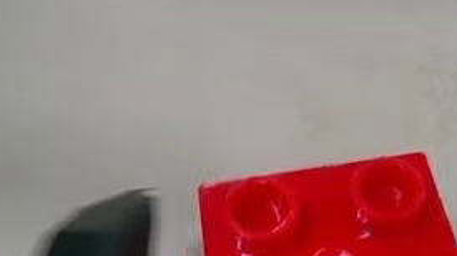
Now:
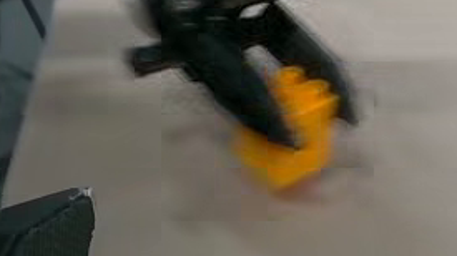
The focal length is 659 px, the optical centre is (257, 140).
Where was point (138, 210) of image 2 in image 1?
out of view
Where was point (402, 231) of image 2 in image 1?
out of view
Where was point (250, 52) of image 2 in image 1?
out of view
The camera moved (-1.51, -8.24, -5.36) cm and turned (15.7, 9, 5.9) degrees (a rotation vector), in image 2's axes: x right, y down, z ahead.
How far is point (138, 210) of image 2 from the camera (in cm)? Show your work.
In image 1: out of view, so can't triangulate
Depth: about 29.1 cm
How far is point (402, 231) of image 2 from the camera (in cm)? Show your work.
In image 1: out of view, so can't triangulate
Depth: about 27.7 cm
